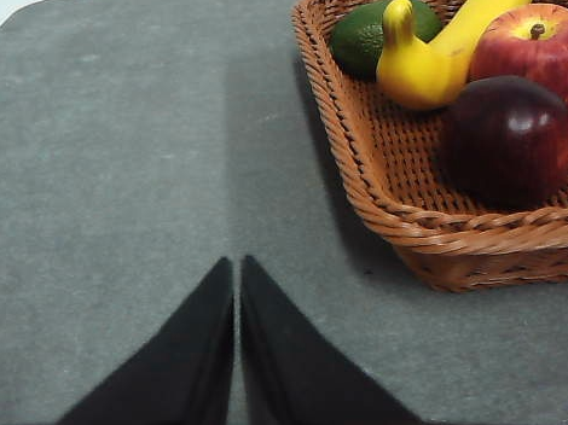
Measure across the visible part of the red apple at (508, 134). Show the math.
True span ≈ 6.4 cm
Edge pixels: (501, 204), (514, 76)
Apparent span = √((514 − 501)² + (204 − 76)²) = 129 px
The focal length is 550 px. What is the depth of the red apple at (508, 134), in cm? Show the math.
Depth = focal length × true span ÷ apparent span = 550 × 6.4 ÷ 129 = 27.3 cm
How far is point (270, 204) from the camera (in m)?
0.322
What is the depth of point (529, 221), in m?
0.204
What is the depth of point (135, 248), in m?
0.302
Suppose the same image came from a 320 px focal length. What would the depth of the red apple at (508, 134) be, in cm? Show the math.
Depth = focal length × true span ÷ apparent span = 320 × 6.4 ÷ 129 = 15.9 cm
